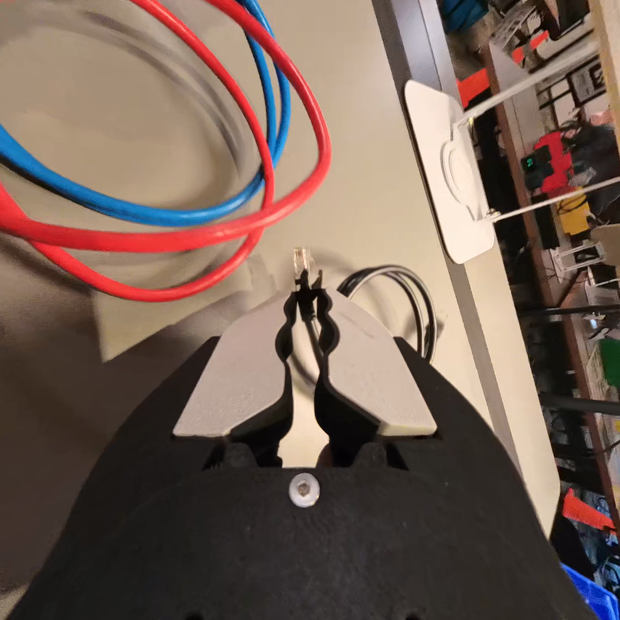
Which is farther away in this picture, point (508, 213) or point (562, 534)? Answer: point (562, 534)
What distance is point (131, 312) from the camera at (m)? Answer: about 0.13 m
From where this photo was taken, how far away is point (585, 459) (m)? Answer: about 1.48 m
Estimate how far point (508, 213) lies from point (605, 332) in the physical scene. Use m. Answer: about 1.66 m
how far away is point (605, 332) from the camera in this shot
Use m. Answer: about 1.37 m
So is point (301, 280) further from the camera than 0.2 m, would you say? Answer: no
